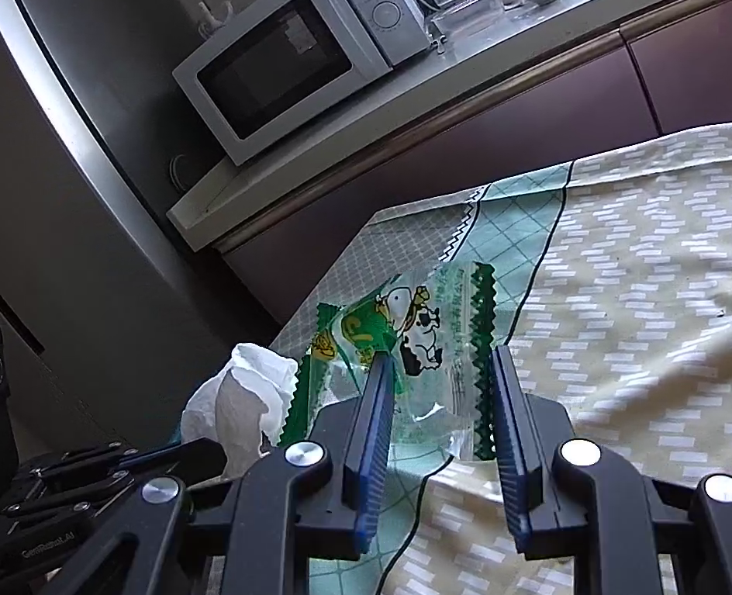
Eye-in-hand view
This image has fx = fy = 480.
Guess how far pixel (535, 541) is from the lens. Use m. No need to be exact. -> Approx. 0.07 meters
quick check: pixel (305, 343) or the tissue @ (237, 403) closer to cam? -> The tissue @ (237, 403)
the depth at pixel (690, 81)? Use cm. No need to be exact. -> Approx. 51 centimeters
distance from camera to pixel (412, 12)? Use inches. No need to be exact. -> Approx. 28 inches
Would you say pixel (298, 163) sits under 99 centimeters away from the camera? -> Yes
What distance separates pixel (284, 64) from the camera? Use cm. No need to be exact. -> Approx. 79 centimeters
